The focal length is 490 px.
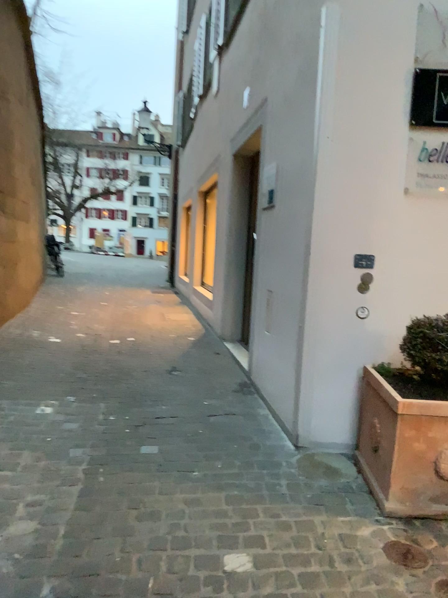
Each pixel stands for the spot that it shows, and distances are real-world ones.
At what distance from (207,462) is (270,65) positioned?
10.2 ft

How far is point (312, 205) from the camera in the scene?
8.91 feet

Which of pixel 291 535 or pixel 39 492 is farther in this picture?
pixel 39 492

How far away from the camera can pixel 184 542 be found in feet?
6.53

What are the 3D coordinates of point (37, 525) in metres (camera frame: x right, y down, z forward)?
(-0.78, 0.98, 2.08)

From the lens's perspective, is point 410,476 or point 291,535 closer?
point 291,535

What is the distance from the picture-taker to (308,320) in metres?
2.81

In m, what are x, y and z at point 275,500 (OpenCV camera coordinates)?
(0.25, 0.98, 2.33)

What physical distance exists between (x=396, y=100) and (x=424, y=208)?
606 mm

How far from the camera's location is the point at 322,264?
9.14 ft

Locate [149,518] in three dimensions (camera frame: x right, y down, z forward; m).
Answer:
(-0.32, 0.98, 2.15)

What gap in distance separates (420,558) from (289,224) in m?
1.88

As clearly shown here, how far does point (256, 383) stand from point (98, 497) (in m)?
1.86

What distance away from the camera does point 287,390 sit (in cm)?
290

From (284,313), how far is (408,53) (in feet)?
5.20

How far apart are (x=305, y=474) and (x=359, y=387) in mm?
566

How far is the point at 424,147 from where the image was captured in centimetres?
274

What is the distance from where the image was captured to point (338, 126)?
273 centimetres

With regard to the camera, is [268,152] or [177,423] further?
[268,152]

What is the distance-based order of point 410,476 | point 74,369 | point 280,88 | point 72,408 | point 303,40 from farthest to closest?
point 74,369 → point 280,88 → point 72,408 → point 303,40 → point 410,476

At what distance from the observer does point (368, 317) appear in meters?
2.81

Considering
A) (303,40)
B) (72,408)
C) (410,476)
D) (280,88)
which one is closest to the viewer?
(410,476)

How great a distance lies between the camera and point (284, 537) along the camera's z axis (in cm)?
204
